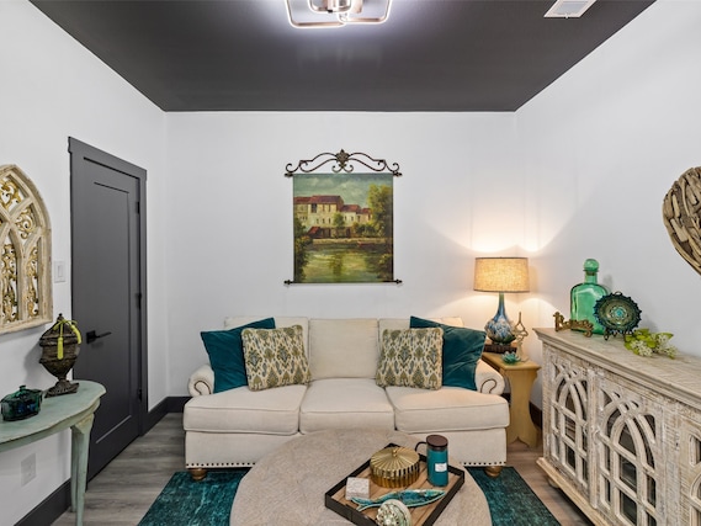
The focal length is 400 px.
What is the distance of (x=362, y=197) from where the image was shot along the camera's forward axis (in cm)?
366

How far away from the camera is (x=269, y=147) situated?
144 inches

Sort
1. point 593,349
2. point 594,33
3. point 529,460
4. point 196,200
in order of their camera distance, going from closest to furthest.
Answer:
point 593,349 → point 594,33 → point 529,460 → point 196,200

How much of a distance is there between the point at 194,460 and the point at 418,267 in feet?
7.63

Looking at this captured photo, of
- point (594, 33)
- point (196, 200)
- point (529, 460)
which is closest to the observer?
point (594, 33)

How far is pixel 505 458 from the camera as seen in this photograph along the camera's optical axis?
8.84 feet

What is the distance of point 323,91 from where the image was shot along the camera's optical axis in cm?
319

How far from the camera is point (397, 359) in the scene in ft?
9.73

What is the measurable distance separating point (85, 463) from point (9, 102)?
5.98ft

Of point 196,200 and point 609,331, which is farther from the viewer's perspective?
point 196,200

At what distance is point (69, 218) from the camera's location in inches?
94.0

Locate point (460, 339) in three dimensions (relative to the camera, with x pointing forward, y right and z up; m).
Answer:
(2.96, 0.80, -0.56)

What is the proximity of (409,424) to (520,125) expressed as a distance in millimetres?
2771

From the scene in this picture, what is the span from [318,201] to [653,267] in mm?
2487

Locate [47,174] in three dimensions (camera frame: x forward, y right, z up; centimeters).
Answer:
(220, -167, 49)

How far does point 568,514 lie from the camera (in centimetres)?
225

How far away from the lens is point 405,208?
370 cm

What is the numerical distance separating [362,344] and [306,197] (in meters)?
1.40

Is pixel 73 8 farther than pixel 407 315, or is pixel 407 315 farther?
pixel 407 315

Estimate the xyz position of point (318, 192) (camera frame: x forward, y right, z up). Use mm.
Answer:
(3649, -291, 635)

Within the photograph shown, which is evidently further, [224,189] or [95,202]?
[224,189]

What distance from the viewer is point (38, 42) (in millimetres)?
2136

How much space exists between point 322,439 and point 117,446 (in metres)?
1.74
